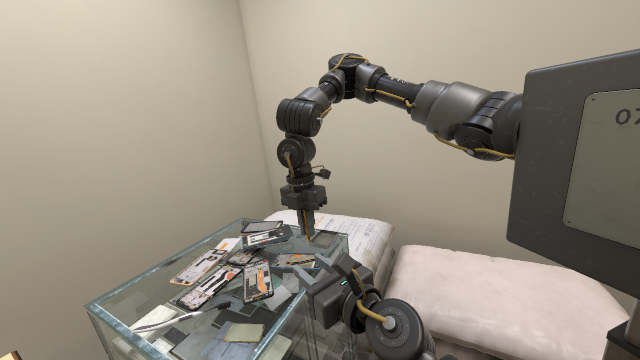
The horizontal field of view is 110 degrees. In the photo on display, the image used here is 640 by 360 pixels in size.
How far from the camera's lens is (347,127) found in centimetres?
146.8

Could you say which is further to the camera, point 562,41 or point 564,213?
point 562,41

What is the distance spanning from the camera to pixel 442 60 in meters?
1.135

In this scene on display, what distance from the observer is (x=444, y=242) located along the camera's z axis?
4.555 ft

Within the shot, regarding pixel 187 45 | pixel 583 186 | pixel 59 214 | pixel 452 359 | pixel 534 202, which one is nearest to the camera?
pixel 452 359

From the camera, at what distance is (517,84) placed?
3.384ft

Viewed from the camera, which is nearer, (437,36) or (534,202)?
(534,202)

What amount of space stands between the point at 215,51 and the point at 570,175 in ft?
5.591

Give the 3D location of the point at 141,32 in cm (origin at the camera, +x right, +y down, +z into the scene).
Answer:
(-85.3, -70.5, 107.8)

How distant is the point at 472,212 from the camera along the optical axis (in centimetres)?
126.9

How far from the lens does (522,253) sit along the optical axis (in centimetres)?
121.2

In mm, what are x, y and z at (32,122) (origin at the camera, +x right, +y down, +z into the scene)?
(-1022, -204, 802)

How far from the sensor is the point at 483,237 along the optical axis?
1.279m

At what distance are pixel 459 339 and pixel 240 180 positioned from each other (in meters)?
1.466

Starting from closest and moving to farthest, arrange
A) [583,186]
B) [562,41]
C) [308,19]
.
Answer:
[583,186] < [562,41] < [308,19]

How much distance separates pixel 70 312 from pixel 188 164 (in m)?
0.772

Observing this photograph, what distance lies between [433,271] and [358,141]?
83.9cm

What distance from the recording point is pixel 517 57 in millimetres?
1006

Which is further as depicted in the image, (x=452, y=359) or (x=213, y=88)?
(x=213, y=88)

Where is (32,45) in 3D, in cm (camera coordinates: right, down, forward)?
(-101.5, -47.5, 79.7)

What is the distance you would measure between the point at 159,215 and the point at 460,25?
69.18 inches

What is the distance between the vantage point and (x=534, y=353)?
69.3cm

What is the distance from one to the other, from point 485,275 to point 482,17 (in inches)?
44.90
